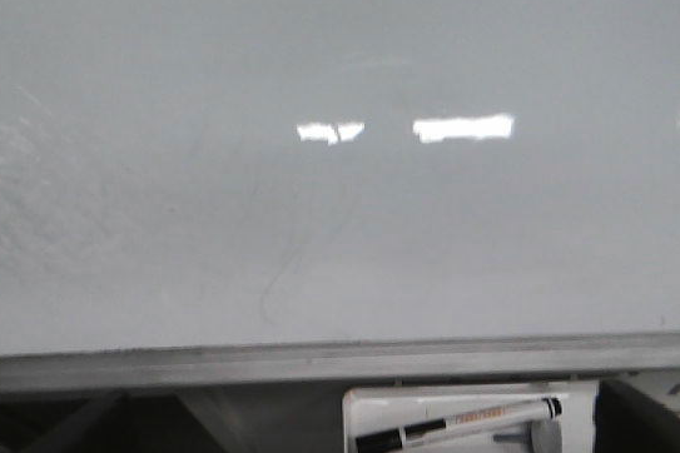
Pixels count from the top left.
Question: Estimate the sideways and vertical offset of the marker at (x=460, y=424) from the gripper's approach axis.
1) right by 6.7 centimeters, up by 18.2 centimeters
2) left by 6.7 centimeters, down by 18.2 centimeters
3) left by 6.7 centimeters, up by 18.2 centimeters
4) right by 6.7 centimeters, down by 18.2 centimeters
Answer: 4)

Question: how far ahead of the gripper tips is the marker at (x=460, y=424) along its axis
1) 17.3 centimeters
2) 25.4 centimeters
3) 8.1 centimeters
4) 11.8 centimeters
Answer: 2)

